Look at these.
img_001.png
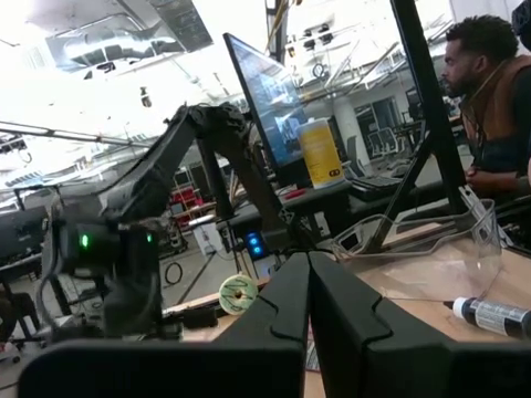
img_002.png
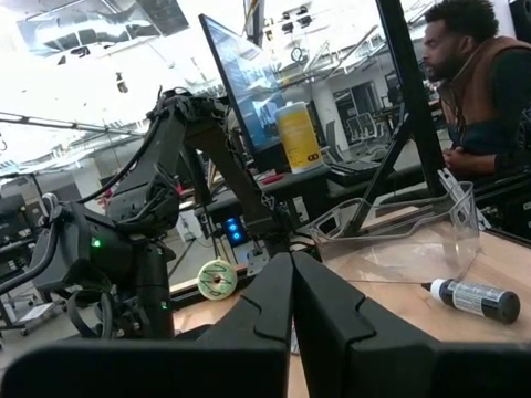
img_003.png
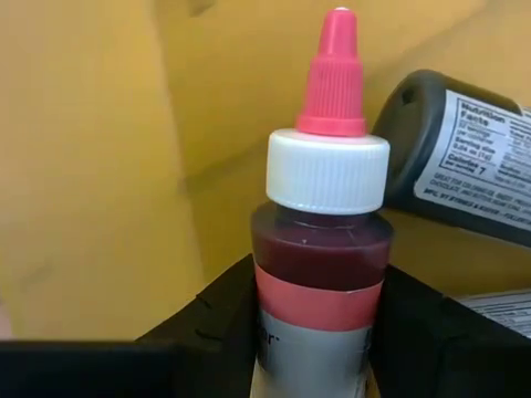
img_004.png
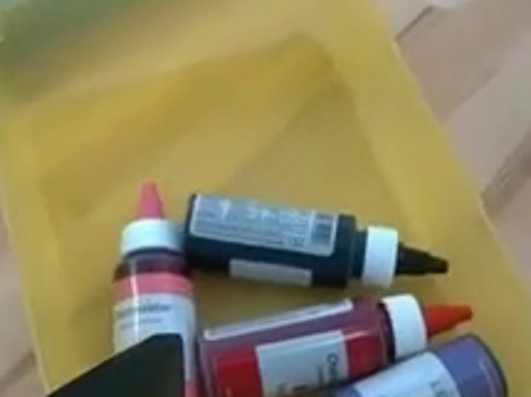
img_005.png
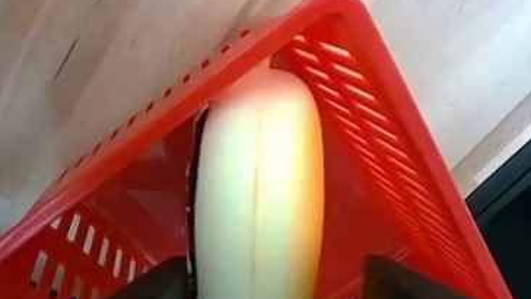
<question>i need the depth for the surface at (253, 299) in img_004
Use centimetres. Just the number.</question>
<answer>37.3</answer>
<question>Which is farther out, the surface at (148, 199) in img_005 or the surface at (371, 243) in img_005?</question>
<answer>surface at (371, 243) in img_005</answer>
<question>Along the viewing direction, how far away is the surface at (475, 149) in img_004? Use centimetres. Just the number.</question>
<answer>41.8</answer>
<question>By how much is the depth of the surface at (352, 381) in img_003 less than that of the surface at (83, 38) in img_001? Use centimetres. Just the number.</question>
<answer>372.5</answer>
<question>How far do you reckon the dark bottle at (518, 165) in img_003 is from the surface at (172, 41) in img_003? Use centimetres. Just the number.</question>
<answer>9.5</answer>
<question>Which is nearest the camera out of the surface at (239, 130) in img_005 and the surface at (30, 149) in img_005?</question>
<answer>surface at (239, 130) in img_005</answer>
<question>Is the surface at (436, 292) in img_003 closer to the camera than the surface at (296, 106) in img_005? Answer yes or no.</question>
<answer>yes</answer>
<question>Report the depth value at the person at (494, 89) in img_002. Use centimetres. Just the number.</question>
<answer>102.2</answer>
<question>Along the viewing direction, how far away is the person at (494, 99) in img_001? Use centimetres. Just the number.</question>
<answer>104.8</answer>
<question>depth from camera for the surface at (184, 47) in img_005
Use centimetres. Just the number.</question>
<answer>15.0</answer>
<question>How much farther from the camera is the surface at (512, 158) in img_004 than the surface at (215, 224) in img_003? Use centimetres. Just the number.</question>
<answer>29.8</answer>
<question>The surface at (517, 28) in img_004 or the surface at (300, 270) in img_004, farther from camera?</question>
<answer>surface at (517, 28) in img_004</answer>
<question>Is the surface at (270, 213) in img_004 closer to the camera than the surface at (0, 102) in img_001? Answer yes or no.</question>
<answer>yes</answer>
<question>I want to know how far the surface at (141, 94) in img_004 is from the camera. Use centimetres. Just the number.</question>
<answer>43.4</answer>
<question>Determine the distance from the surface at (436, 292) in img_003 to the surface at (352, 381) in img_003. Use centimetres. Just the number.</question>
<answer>2.9</answer>
